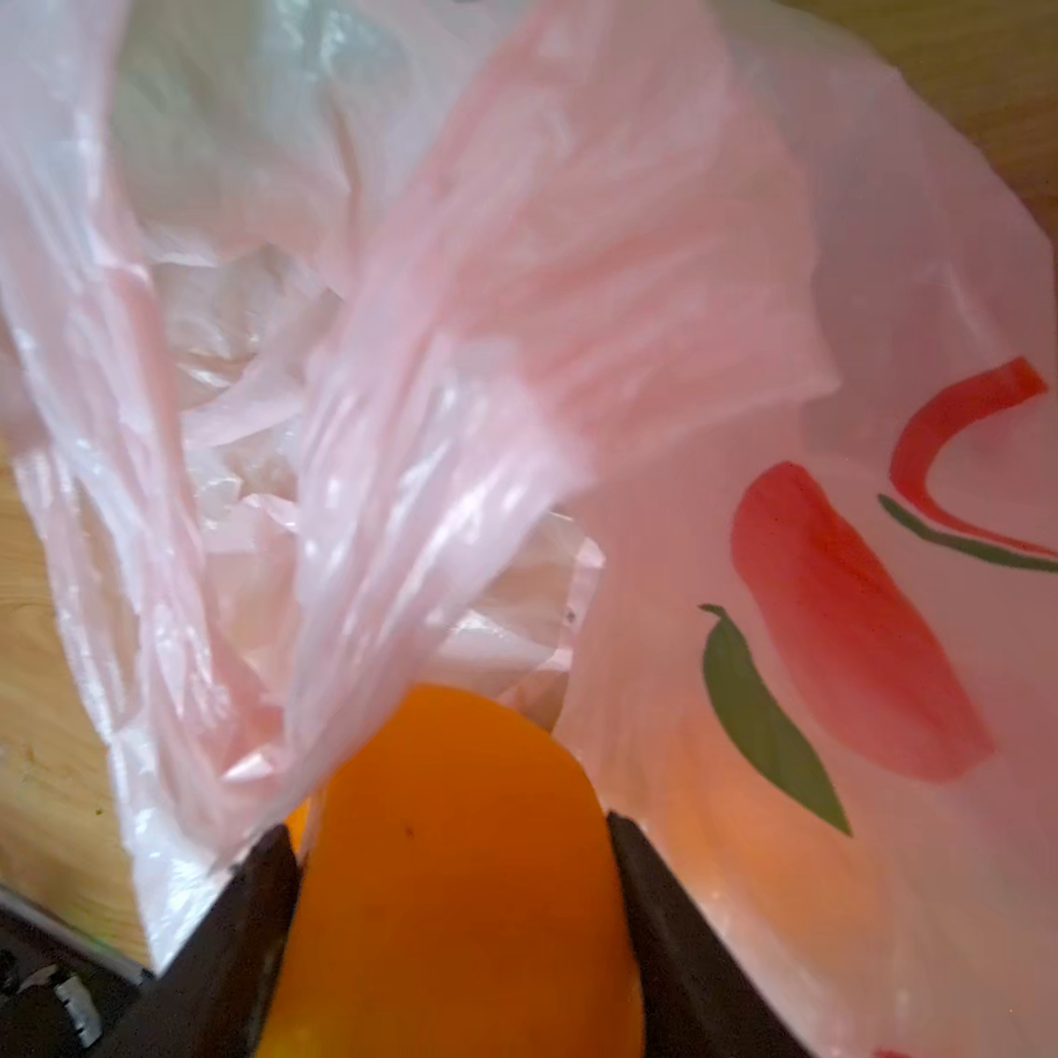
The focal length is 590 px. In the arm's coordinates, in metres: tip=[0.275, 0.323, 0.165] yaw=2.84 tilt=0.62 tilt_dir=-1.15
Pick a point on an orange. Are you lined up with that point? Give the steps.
Orange: at (462, 935)
Spot straight below the gripper: (443, 850)
Error right in the picture ~ 0.013 m
Error up in the picture ~ 0.003 m
Picture right, in the arm's axes = (cos(yaw), sin(yaw)) = (cos(2.84), sin(2.84)) = (-0.955, 0.297)
Picture up, in the arm's axes = (-sin(yaw), cos(yaw)) = (-0.297, -0.955)
Move = error right * picture right + error up * picture up = 0.013 * (-0.955, 0.297) + 0.003 * (-0.297, -0.955) = (-0.013, 0.001) m
Goal = tip + move = (0.275, 0.323) + (-0.013, 0.001) = (0.262, 0.324) m
Distance to move = sqrt((-0.013)**2 + 0.001**2) = 0.013 m
Lined up (within 0.02 m)? 0.013 < 0.02, so yes
